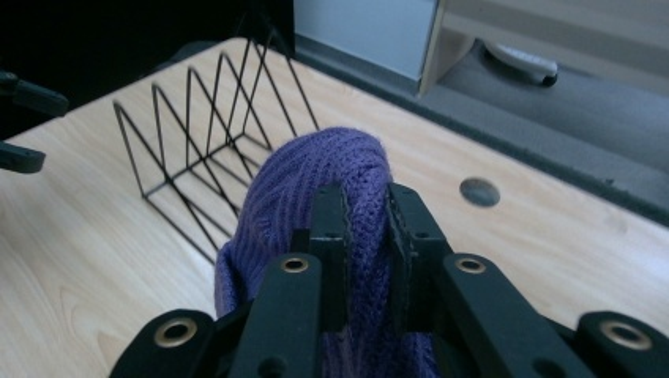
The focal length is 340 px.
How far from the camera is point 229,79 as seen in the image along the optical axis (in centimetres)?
58.3

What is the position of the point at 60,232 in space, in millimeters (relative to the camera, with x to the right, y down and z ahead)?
(-302, 48, 376)

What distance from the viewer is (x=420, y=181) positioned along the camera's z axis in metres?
0.44

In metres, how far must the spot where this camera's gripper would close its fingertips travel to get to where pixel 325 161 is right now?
0.03

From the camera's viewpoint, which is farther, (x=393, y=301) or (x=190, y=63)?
(x=190, y=63)

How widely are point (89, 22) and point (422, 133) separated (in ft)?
4.33

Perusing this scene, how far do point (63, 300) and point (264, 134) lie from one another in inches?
10.75

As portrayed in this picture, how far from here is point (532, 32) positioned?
3.825ft

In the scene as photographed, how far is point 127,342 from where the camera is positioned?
0.986 feet

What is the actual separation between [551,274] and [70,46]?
1.54 metres

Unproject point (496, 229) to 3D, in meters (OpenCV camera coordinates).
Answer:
(0.185, 0.046, 0.390)

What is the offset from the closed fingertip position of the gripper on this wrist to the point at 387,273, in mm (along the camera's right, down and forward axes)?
(5, 16, -20)

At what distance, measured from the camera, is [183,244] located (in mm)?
367

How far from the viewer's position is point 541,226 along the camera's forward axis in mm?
393

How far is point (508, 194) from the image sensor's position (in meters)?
0.42

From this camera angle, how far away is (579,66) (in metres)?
1.14

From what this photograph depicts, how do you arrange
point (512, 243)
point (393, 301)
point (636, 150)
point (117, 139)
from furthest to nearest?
point (636, 150)
point (117, 139)
point (512, 243)
point (393, 301)

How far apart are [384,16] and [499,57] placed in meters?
0.64

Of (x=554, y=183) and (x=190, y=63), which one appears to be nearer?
(x=554, y=183)

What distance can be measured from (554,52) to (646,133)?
640mm

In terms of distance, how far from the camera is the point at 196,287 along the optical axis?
0.34 meters

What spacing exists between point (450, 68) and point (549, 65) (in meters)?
0.44

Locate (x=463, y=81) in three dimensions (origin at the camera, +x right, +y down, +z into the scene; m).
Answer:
(0.624, -0.521, 1.651)

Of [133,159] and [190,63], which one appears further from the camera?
[190,63]

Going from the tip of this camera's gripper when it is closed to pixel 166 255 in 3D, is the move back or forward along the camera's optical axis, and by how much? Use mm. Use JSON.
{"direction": "forward", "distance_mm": 246}

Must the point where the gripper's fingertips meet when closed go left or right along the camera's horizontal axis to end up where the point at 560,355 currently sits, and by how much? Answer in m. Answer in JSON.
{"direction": "right", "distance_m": 0.023}

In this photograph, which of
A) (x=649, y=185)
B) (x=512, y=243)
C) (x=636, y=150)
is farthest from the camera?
(x=636, y=150)
